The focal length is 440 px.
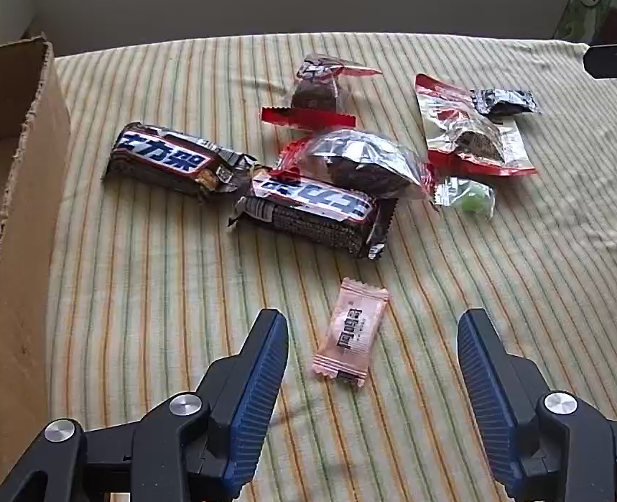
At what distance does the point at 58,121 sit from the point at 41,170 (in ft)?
0.170

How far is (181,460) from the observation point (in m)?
0.066

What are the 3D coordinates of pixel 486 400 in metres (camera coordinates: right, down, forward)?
(0.035, 0.031, 0.080)

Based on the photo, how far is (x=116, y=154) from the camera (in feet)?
0.724

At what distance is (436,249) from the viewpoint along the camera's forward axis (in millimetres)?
224

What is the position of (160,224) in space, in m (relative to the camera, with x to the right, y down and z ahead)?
(-0.077, -0.012, 0.220)

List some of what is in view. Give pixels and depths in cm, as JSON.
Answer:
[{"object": "striped worktop", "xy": [597, 246], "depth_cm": 22.9}, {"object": "small pink candy wrapper", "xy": [351, 330], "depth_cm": 18.9}, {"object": "brown cardboard box", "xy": [23, 174], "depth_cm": 15.6}]

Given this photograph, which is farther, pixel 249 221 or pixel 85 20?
pixel 85 20

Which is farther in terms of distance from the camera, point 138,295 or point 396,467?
point 138,295

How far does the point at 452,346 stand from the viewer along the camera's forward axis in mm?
191

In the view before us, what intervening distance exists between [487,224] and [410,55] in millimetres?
173

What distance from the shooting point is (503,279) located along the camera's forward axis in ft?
0.698

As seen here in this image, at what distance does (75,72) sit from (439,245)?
28.5cm

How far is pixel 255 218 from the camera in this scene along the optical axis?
226 millimetres

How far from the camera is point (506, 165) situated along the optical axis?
25.2 centimetres

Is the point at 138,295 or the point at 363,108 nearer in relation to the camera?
the point at 138,295

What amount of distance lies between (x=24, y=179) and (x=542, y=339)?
0.249 metres

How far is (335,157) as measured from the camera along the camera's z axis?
214 millimetres
